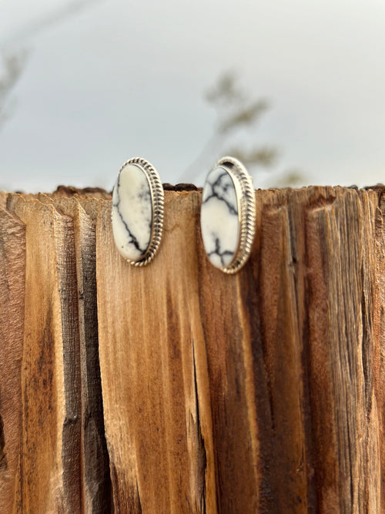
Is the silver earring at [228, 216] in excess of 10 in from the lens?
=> No
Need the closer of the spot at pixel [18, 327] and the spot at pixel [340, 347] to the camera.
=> The spot at pixel [340, 347]
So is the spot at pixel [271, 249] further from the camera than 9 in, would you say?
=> No
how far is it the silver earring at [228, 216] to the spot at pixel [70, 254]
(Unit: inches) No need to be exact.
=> ~2 in
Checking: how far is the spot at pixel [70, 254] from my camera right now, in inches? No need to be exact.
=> ~6 in
